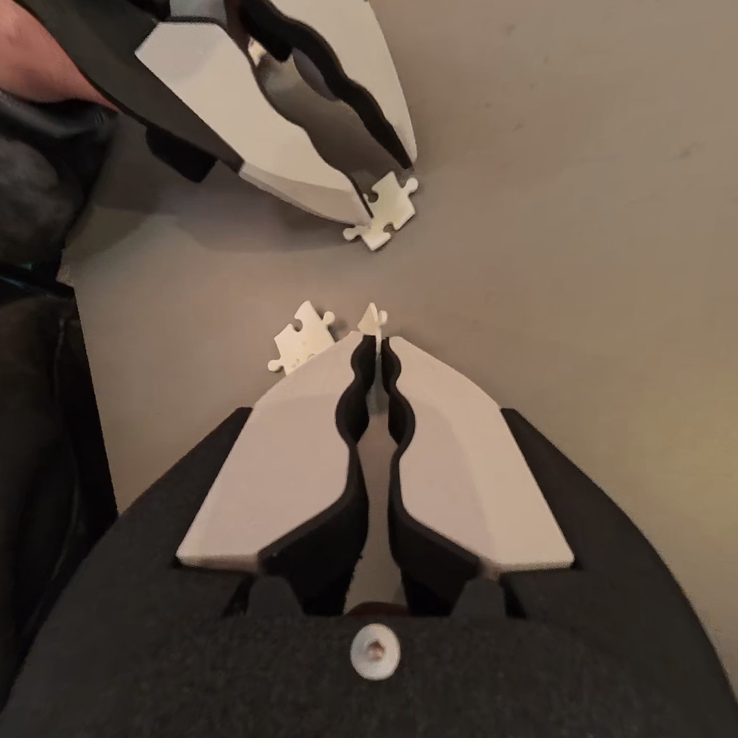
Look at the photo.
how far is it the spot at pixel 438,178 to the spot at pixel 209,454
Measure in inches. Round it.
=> 6
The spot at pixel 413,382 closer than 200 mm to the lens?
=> Yes
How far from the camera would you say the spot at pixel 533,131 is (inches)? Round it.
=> 7
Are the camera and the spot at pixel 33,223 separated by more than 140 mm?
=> Yes
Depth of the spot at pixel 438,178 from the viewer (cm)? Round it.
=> 18
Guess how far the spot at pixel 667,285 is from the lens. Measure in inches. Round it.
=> 5
